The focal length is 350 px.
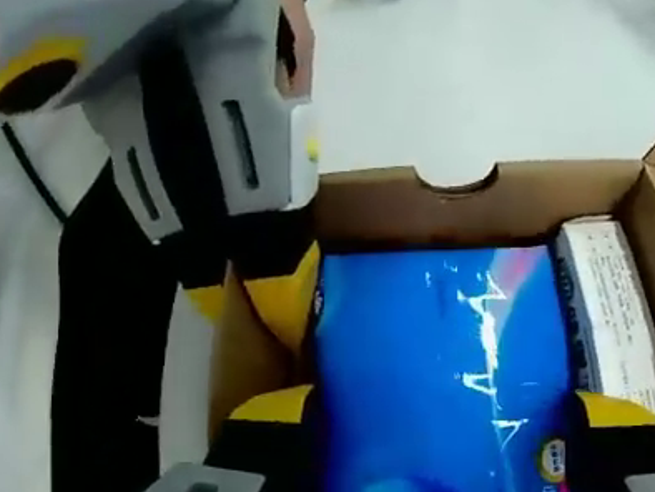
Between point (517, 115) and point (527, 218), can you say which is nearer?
point (527, 218)

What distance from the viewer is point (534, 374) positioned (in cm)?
9.7

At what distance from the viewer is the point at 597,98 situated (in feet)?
0.74

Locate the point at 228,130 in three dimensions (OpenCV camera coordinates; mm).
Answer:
(-29, -31, 93)

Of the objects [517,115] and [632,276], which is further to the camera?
[517,115]

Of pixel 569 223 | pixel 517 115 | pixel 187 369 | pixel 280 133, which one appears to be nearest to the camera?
pixel 280 133

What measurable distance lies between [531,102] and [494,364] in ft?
0.78

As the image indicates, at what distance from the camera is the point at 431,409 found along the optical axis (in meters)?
0.10

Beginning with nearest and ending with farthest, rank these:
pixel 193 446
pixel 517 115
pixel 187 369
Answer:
1. pixel 193 446
2. pixel 187 369
3. pixel 517 115

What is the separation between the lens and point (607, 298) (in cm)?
9.4

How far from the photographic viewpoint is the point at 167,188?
0.354ft

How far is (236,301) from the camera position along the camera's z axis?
0.12m

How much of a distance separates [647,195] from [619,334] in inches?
2.13

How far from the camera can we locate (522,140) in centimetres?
21.8

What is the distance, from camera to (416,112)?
254 mm

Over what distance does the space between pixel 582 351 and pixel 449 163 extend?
15.7 cm

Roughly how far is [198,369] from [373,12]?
42.4 centimetres

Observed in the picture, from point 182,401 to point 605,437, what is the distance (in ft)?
0.70

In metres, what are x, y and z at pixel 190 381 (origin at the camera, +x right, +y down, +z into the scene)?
(-0.090, 0.081, 0.198)

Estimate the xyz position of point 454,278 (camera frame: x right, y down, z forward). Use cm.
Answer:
(4.5, 1.2, 12.0)

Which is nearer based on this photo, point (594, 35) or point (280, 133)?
point (280, 133)

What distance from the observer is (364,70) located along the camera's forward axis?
299mm
